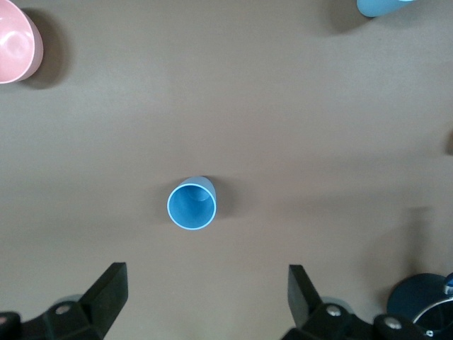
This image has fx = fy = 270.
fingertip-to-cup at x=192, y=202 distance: 36.5 cm.
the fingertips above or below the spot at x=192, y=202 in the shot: Below.
